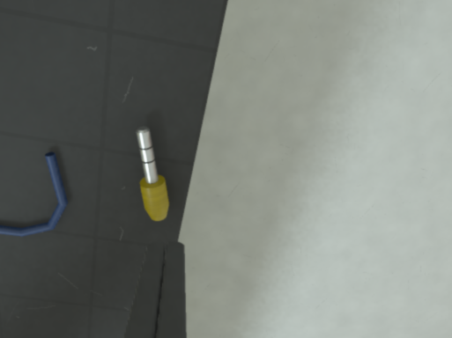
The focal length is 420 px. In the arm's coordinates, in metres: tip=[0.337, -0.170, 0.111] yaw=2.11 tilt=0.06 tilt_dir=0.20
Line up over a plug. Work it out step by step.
Plug: pixel (152, 180)
Spot straight below the gripper: (176, 150)
Offset right in the image ≈ -0.012 m
Offset up in the image ≈ -0.012 m
Image right, in the arm's axes = (cos(yaw), sin(yaw)) = (cos(2.11), sin(2.11)) = (-0.513, 0.858)
Image up, in the arm's axes = (-sin(yaw), cos(yaw)) = (-0.858, -0.513)
Move = offset right × image right + offset up × image up = -0.012 × (-0.513, 0.858) + (-0.012) × (-0.858, -0.513) = (0.016, -0.004) m
Target = tip + move = (0.337, -0.170) + (0.016, -0.004) = (0.353, -0.174) m
Length of the move = √(0.016² + (-0.004)²) = 0.016 m
Lined up before moving (within 0.02 m)? 0.016 < 0.02, so yes
